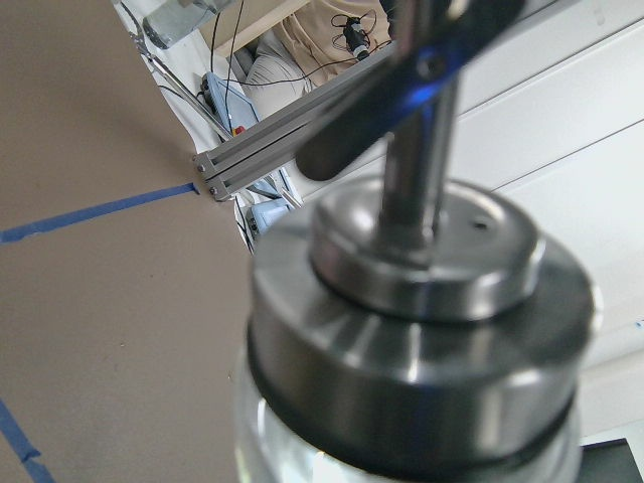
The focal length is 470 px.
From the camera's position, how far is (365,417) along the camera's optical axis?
103 mm

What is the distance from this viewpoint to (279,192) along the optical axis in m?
1.091

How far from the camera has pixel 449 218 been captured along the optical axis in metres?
0.123

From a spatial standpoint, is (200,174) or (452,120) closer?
(452,120)

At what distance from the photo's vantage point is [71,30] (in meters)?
0.502

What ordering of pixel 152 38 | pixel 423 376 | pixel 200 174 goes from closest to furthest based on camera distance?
pixel 423 376 → pixel 200 174 → pixel 152 38

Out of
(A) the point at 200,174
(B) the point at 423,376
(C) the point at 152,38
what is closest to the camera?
(B) the point at 423,376

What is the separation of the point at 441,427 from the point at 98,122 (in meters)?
0.479

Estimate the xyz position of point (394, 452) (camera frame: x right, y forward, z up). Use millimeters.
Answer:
(16, 103, -47)

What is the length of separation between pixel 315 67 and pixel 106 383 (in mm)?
1403

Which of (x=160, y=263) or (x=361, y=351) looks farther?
(x=160, y=263)

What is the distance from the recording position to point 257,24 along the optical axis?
119.5cm

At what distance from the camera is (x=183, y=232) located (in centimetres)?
52.4

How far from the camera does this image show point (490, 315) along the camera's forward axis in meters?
0.107

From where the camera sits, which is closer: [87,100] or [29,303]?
[29,303]

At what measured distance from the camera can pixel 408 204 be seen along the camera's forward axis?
117 millimetres

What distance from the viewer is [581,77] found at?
2175 millimetres

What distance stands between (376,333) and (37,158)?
14.90 inches

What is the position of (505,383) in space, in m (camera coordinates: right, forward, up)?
(0.038, 0.098, -0.030)

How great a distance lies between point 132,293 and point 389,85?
365 millimetres

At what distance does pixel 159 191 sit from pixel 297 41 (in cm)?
120.0

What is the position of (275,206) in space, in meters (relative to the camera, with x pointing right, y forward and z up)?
(-0.107, 1.033, 0.074)

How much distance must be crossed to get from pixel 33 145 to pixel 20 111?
1.26 inches
